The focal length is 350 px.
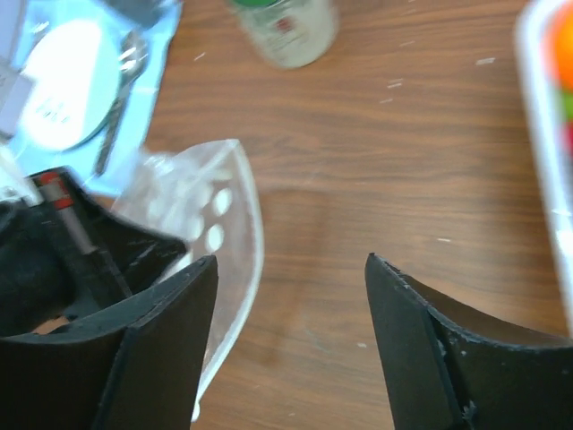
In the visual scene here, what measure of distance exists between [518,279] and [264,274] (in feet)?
0.87

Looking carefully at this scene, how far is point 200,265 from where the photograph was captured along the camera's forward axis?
13.0 centimetres

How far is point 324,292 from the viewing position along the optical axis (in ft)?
1.29

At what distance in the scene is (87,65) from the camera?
53.6 centimetres

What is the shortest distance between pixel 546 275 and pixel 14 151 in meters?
0.76

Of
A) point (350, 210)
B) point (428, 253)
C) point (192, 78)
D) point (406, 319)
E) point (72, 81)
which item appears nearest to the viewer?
point (406, 319)

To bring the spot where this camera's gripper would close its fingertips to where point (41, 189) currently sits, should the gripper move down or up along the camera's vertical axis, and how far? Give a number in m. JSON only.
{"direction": "up", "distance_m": 0.034}

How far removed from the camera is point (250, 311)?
41.6 cm

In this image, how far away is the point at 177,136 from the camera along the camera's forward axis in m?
0.48

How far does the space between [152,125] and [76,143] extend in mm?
130

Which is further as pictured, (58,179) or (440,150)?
(440,150)

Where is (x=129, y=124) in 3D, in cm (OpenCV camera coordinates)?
(-23.7, -13.8, 50.5)

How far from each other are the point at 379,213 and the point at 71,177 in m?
0.29

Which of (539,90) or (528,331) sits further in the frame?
(539,90)

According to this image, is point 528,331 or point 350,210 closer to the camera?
point 528,331

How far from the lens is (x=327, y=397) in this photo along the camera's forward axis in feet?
1.24

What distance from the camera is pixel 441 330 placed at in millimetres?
75

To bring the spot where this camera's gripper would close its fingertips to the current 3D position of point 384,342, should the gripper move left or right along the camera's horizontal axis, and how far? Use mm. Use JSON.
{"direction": "right", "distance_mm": 33}

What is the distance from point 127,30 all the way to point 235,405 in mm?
544

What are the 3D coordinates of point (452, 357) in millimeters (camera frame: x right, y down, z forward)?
(32, 27, 69)

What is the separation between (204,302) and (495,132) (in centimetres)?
35.4

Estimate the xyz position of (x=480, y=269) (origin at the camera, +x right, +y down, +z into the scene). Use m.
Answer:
(0.186, 0.048, 0.348)

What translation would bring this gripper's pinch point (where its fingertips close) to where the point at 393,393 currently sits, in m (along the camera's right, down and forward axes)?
(0.033, 0.037, -0.038)

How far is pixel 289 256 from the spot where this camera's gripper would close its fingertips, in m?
0.26

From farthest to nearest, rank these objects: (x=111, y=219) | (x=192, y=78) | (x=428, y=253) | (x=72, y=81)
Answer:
(x=72, y=81) → (x=192, y=78) → (x=428, y=253) → (x=111, y=219)

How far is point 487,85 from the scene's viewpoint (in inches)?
14.45

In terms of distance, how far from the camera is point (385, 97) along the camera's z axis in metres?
0.40
